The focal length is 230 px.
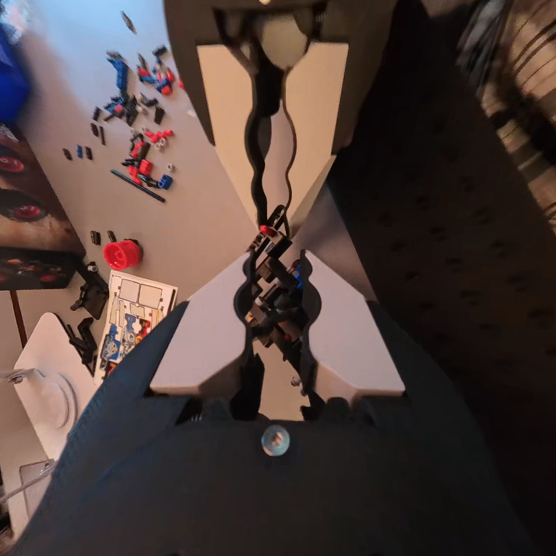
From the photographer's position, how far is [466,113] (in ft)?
0.46

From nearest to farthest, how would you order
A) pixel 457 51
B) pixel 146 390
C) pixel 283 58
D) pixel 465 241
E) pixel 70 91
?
pixel 146 390, pixel 283 58, pixel 465 241, pixel 457 51, pixel 70 91

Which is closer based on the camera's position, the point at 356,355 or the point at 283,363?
the point at 356,355

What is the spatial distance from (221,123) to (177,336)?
110 millimetres

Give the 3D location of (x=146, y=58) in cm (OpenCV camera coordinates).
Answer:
(-15.0, -24.9, 26.5)

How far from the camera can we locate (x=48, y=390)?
12.79 inches

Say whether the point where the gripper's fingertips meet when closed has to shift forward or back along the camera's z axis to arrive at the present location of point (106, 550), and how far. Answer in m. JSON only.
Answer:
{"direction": "back", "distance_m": 0.115}

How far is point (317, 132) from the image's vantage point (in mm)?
113

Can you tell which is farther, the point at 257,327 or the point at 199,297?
the point at 257,327

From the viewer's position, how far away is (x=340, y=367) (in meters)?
0.07

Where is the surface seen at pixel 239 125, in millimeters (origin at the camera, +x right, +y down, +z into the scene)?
(-20, -79, 121)

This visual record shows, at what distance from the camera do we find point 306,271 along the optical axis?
118 mm

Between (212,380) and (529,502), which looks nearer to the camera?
(212,380)

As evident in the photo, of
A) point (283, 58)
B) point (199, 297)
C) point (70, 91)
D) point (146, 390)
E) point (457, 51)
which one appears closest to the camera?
point (146, 390)

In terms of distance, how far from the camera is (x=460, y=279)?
14.3 centimetres

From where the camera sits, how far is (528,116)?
0.14 m

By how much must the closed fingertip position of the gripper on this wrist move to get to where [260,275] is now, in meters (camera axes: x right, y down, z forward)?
(-0.013, 0.014, 0.012)

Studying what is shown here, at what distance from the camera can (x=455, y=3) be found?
16.3cm

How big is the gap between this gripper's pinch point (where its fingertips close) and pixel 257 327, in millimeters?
50

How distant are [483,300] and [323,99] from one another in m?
0.14

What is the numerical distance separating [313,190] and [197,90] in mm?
76

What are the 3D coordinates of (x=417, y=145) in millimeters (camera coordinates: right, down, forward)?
(90, -86, 151)

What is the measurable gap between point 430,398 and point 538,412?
134 mm

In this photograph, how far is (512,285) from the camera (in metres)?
0.13

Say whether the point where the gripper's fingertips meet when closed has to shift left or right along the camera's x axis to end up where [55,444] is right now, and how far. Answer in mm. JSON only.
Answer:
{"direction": "left", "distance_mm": 315}

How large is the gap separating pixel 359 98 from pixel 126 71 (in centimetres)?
32.0

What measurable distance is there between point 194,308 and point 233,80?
0.348 ft
